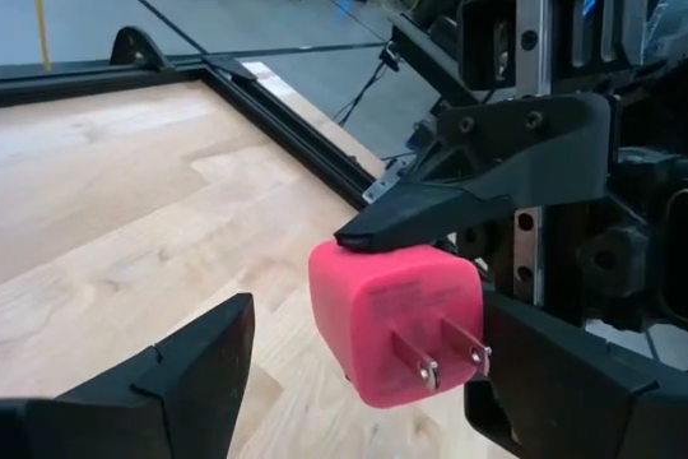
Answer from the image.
fingertip-to-pink-red plug charger distance	15 millimetres
